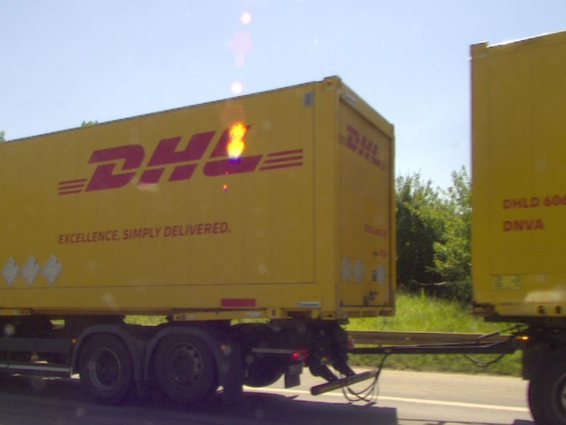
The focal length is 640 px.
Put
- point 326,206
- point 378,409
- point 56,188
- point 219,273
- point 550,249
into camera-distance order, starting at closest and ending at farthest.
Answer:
point 550,249 → point 326,206 → point 219,273 → point 378,409 → point 56,188

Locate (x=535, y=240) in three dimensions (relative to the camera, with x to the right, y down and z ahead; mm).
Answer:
(2469, 286, 6709)

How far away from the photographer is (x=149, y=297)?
28.1ft

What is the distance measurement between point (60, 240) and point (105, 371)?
6.66ft

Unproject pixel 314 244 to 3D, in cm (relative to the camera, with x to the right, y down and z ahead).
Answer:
(35, 37, 763)

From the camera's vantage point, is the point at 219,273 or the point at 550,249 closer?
the point at 550,249

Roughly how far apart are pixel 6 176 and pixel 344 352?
599 centimetres

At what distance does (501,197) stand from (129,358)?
513 cm

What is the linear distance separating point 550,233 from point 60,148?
22.1 feet

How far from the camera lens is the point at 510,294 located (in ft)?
22.1

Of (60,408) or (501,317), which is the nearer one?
(501,317)

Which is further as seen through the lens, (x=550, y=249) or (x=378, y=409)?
(x=378, y=409)

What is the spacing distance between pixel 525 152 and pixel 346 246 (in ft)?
6.63

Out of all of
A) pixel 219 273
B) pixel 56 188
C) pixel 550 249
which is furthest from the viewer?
pixel 56 188

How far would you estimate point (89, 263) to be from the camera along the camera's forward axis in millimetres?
9092

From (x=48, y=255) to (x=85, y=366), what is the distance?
174 centimetres

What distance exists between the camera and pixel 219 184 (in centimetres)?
829

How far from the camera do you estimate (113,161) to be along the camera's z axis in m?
9.09

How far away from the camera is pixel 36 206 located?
31.7 ft

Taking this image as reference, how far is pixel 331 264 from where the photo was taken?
7.52 m

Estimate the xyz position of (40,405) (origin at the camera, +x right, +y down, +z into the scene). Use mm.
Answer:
(-3475, 2631, 8590)

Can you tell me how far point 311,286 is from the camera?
24.9ft

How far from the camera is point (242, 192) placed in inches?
321
